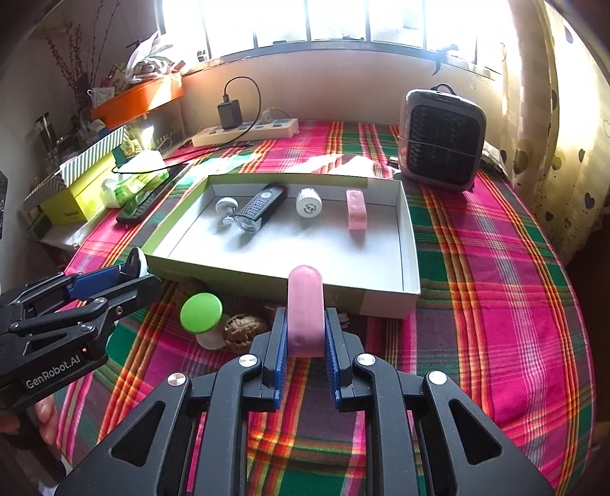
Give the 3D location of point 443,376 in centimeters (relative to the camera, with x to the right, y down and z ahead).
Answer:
(4.9, 4.2, 6.3)

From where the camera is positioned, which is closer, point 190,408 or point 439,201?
point 190,408

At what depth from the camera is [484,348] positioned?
13.5 cm

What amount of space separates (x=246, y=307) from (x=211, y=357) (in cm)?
5.0

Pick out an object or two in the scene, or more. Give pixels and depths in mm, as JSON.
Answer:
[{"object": "small heater", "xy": [442, 139], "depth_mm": 227}, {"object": "white dial", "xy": [309, 202], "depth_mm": 234}, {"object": "pink clip", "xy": [357, 210], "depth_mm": 218}, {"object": "pink rounded bar", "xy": [306, 305], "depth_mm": 108}, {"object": "black grater-like remote", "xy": [259, 208], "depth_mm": 232}, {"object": "walnut", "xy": [244, 331], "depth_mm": 142}]

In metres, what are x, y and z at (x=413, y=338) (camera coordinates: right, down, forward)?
(0.082, 0.061, 0.153)

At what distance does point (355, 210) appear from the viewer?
218 mm

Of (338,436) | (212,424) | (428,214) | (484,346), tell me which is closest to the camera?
(212,424)

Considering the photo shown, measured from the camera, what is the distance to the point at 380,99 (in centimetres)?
45.1

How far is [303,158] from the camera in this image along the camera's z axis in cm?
35.6

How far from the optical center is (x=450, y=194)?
272mm

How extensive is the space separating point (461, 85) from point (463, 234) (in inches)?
18.14

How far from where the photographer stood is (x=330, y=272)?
0.199m

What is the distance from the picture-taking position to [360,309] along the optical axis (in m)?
0.160

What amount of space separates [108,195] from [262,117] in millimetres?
357

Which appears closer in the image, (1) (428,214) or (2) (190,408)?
(2) (190,408)

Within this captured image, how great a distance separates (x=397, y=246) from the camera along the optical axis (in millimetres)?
212

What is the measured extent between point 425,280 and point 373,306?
6.8cm
